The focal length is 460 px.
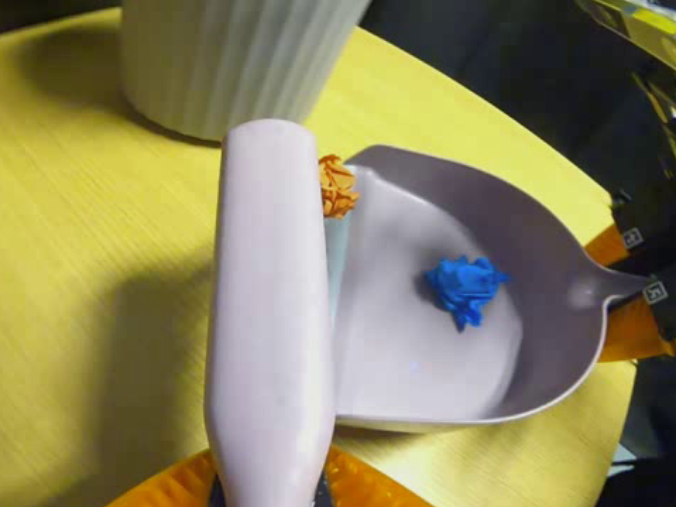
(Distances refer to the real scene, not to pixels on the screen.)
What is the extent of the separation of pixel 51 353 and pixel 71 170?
167 mm

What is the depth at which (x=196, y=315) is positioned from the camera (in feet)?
0.857

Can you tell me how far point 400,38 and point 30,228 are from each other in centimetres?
79.0

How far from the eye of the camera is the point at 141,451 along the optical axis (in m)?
0.202

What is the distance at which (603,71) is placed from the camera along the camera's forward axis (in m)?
0.763

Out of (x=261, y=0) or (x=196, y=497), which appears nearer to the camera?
(x=196, y=497)

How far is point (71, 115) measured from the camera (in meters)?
0.329

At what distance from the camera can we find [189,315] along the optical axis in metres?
0.260

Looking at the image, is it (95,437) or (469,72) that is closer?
(95,437)

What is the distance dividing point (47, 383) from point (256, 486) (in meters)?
0.175

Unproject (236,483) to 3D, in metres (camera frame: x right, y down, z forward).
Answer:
(-0.024, 0.067, 0.099)

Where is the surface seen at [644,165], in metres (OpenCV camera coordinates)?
(0.744, -0.227, 0.882)

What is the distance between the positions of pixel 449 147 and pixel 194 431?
16.82 inches

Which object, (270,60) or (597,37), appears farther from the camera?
(597,37)

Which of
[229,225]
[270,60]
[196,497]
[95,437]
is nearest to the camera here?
[196,497]

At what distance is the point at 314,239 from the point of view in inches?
5.52

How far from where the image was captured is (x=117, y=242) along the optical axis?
0.901ft

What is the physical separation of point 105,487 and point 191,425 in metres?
0.063

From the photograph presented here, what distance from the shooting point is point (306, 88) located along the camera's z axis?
0.328m

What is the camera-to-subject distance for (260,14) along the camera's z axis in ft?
0.810

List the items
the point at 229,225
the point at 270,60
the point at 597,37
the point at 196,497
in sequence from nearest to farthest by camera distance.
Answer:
the point at 196,497, the point at 229,225, the point at 270,60, the point at 597,37

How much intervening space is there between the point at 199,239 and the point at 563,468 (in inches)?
13.16

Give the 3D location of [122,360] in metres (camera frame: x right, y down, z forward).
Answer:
(-0.121, 0.071, 0.229)
